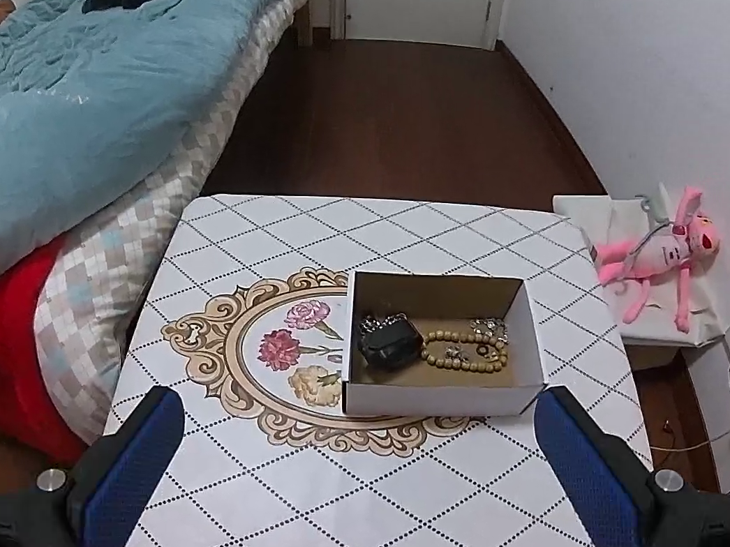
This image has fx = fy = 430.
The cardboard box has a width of 135 mm.
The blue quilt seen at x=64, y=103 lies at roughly 449 mm from the camera.
